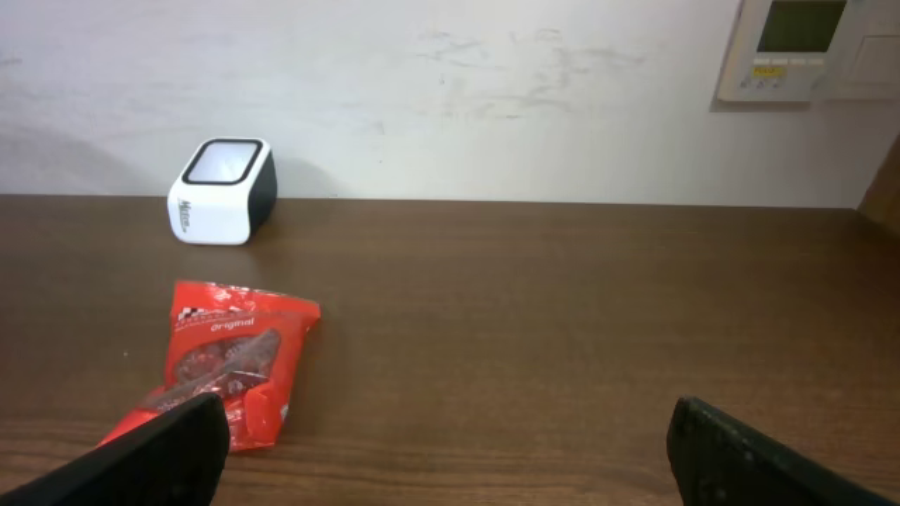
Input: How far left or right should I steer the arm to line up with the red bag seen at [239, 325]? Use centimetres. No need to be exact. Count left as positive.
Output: +15
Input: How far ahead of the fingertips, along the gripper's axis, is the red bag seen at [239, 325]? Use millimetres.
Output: 207
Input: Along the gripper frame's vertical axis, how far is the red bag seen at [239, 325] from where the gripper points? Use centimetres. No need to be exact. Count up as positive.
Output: -12
